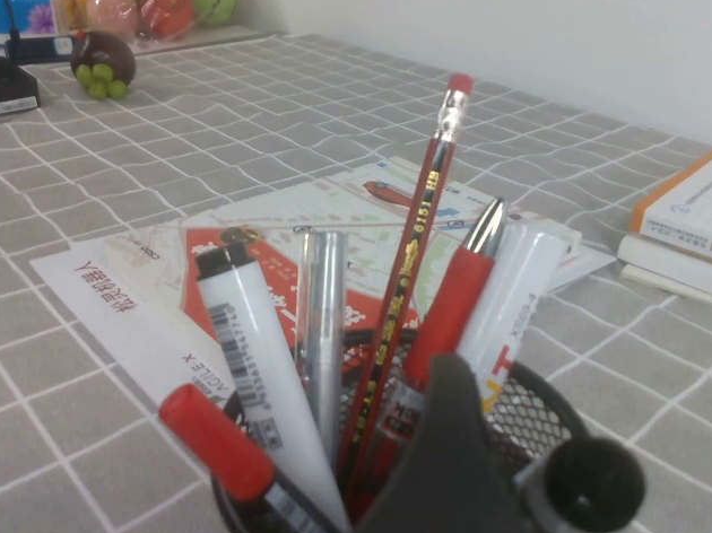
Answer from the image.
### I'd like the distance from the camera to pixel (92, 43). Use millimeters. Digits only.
725

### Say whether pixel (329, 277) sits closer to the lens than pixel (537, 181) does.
yep

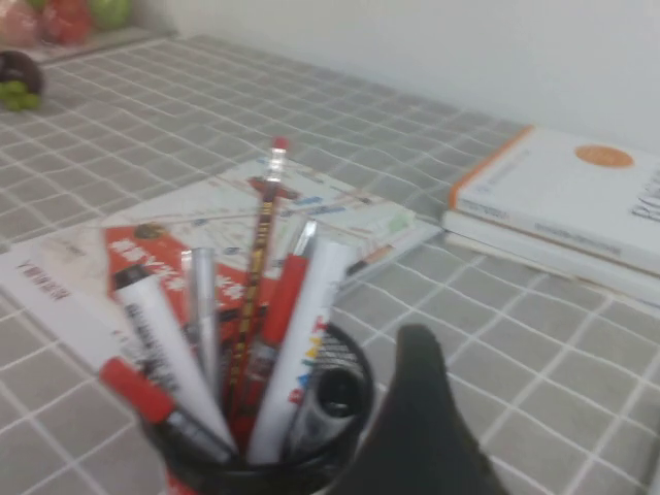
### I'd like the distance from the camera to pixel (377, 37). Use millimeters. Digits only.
872

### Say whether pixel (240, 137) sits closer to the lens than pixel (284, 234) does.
nope

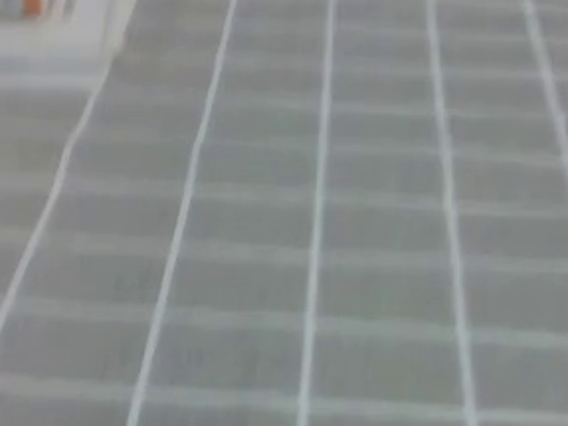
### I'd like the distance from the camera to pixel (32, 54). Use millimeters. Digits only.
518

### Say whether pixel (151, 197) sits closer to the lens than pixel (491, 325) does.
nope

